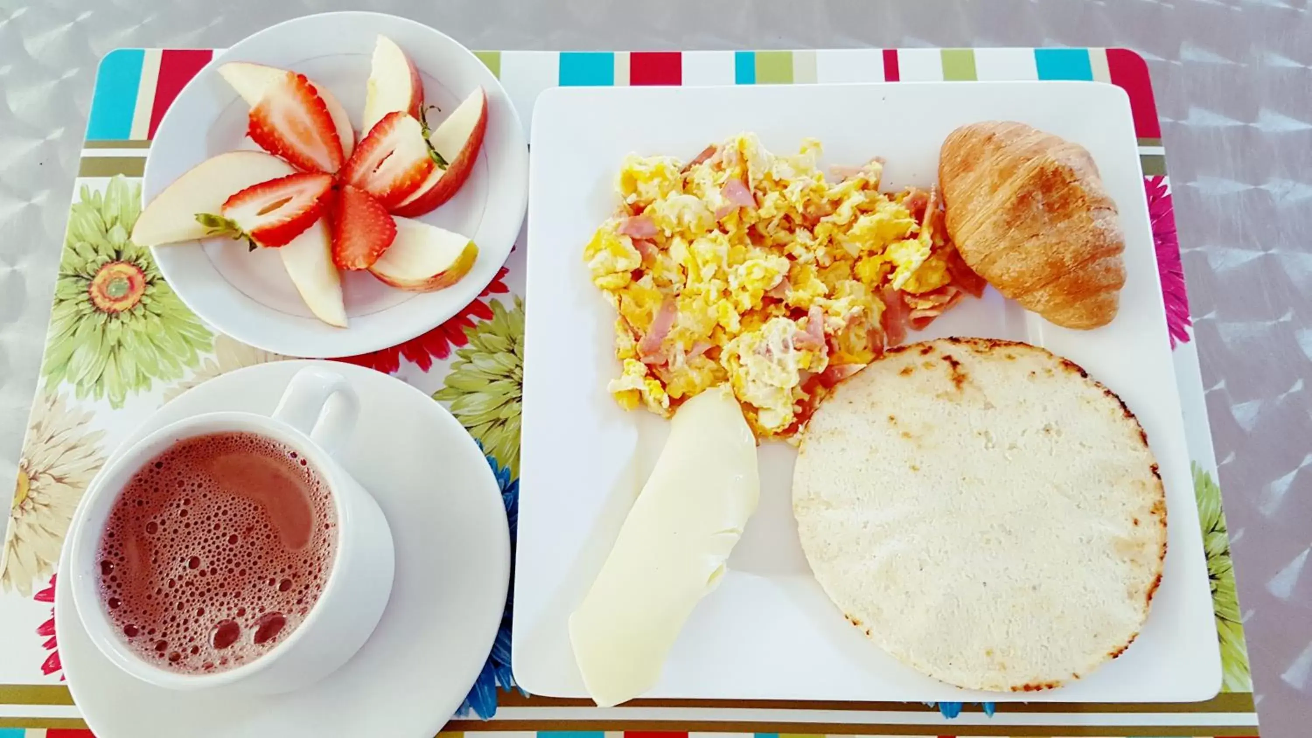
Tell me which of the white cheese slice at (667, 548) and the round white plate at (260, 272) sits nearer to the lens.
the white cheese slice
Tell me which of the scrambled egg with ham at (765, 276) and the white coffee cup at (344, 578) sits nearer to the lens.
the white coffee cup
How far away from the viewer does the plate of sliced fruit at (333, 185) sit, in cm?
46.6 centimeters
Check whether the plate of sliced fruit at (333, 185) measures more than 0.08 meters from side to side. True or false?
true
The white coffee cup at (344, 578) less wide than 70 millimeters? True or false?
false
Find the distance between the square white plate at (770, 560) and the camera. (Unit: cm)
41.5 centimeters
